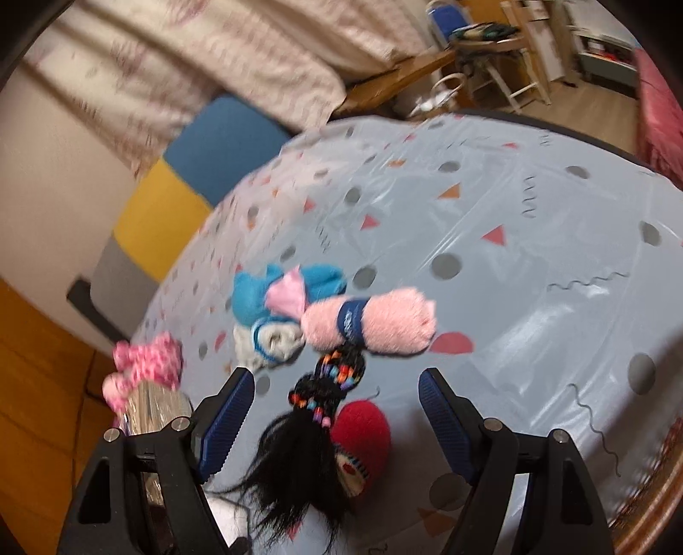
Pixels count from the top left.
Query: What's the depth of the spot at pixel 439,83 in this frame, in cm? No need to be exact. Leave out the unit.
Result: 67
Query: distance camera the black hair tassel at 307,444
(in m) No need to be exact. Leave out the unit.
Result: 0.16
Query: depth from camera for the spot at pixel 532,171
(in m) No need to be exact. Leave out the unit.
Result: 0.21
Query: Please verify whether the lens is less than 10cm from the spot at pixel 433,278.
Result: no
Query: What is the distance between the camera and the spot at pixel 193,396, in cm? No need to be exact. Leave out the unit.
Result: 37
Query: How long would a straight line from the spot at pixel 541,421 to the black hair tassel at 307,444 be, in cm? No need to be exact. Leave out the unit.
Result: 16
